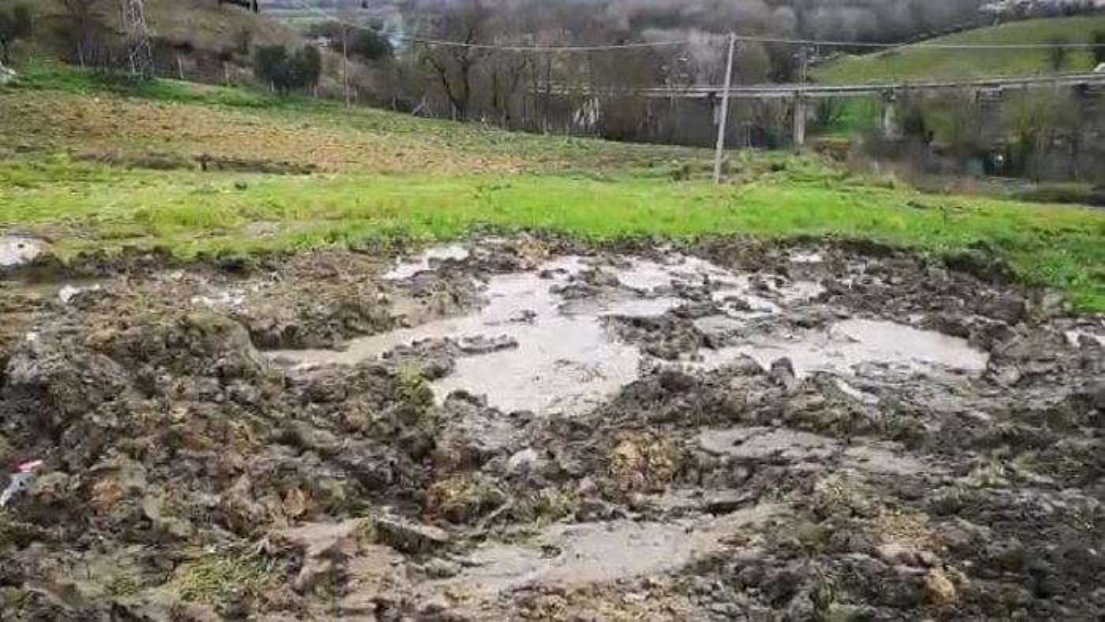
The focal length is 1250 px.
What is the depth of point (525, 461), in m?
9.164
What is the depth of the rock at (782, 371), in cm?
1154.7
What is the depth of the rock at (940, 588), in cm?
685.9
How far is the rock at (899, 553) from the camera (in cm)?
718.9
